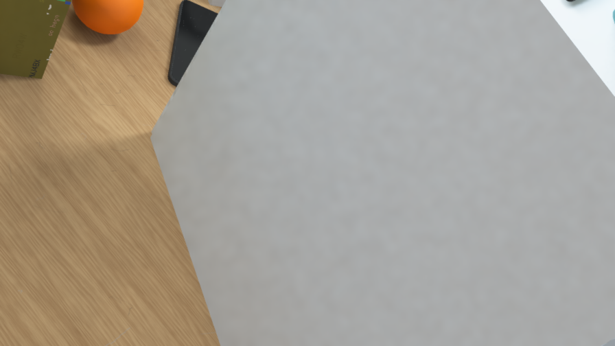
How far back from the lens is the point at [364, 42]? Tell me briefly. Close to 17.2 inches.
Is the point at [362, 332] at a shallower depth than the point at [209, 86]? (Y/N) Y
Quick sanity check: the point at [202, 209] more than 60 inches out from the camera? (Y/N) N
Is the point at [373, 256] set back farther from the camera than the point at [96, 311]? (Y/N) N
